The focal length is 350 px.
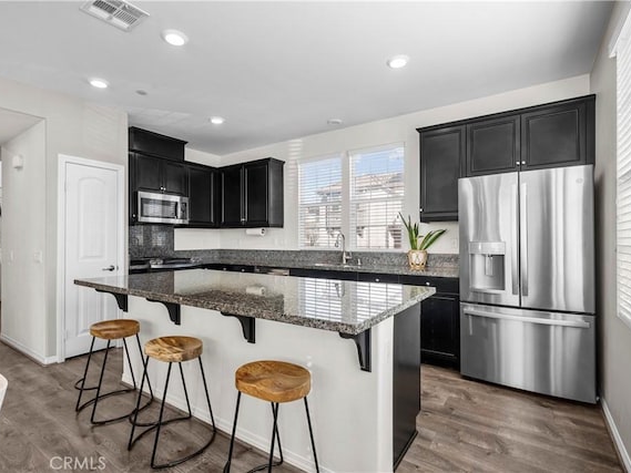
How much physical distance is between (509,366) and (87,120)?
4.67 meters

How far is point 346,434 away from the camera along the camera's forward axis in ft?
5.59

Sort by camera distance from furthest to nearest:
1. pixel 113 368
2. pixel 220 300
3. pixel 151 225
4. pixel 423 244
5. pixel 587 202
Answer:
pixel 151 225 > pixel 423 244 > pixel 113 368 > pixel 587 202 > pixel 220 300

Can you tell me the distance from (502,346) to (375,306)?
6.42 feet

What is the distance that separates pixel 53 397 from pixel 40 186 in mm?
2042

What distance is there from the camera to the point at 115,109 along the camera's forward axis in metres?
3.83

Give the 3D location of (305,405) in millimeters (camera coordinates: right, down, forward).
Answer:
(-51, 839, 1722)

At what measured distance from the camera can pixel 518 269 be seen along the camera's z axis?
2.85 meters

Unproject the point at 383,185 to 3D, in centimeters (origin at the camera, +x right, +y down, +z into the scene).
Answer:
(84, -63, 436)

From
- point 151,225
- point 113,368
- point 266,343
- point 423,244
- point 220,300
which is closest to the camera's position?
point 220,300

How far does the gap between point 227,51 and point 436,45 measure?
5.23 feet

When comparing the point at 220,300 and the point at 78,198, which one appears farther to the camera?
the point at 78,198

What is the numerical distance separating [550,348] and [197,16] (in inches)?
138

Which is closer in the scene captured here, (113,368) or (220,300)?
(220,300)

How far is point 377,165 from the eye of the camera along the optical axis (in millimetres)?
4402

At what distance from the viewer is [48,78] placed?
311cm

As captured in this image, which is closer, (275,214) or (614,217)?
(614,217)

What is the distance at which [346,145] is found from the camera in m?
4.62

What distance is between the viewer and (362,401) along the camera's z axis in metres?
1.65

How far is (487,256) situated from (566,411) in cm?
123

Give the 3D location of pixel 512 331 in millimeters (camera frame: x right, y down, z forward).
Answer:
(1603, 776, 2866)

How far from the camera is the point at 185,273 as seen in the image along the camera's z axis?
2896 mm

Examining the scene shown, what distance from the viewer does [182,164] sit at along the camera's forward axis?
16.2 feet
